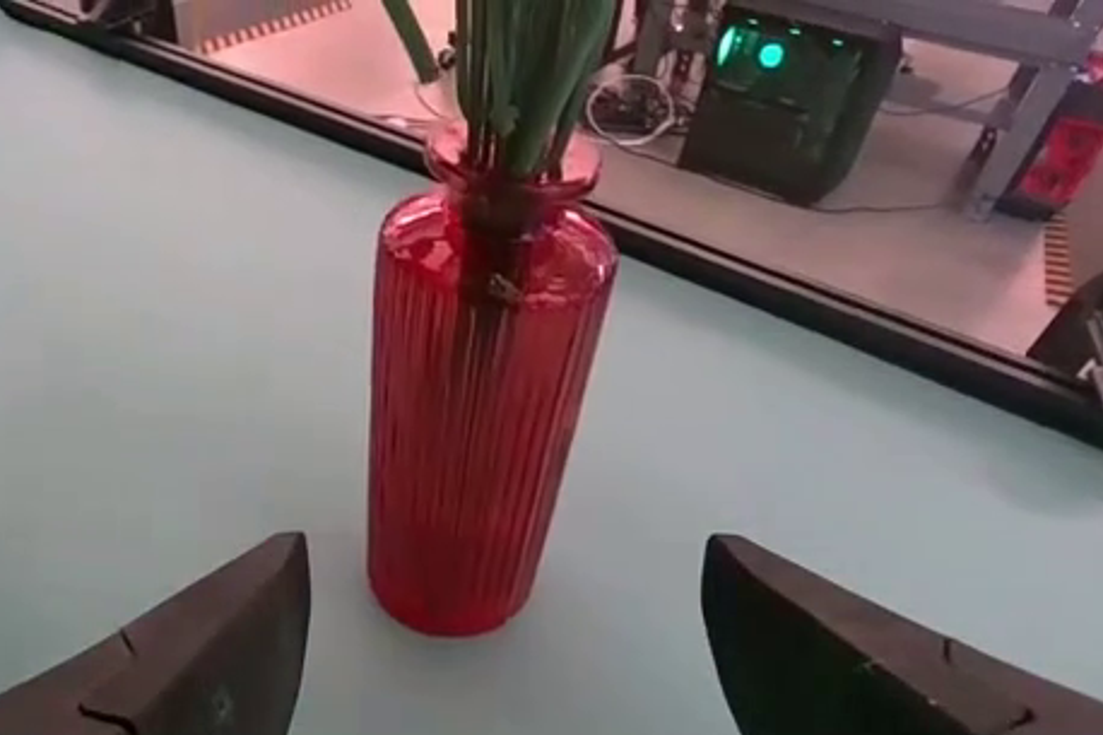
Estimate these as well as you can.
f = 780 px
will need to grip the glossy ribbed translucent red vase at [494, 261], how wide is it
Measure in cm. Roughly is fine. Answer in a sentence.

To grasp the glossy ribbed translucent red vase at [494, 261], the gripper must open about 5 cm.

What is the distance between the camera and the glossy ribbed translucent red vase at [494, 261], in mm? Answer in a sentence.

In this image, the depth of the glossy ribbed translucent red vase at [494, 261] is roughly 144 mm.

